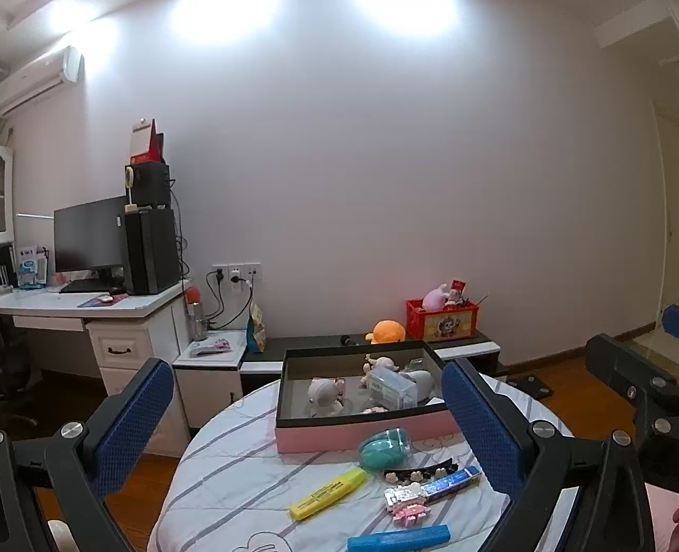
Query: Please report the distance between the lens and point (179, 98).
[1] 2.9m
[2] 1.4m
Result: 2
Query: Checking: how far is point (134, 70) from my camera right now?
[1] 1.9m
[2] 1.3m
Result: 2
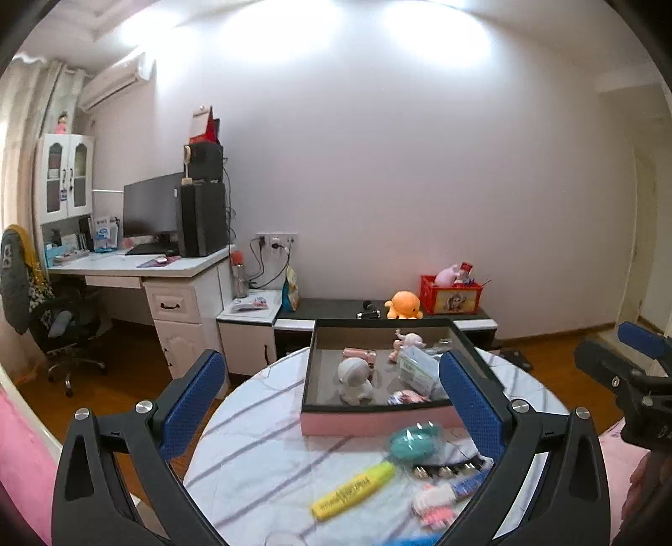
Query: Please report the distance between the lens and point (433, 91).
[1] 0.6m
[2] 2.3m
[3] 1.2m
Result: 3
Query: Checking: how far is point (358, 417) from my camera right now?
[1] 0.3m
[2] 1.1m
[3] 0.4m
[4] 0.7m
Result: 1
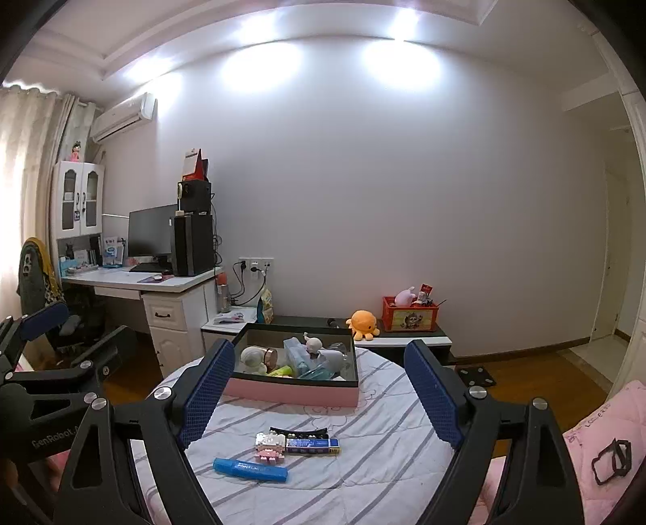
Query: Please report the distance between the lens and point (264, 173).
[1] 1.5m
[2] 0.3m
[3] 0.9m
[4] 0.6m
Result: 1
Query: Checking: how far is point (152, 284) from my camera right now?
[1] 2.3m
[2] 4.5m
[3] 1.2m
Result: 3
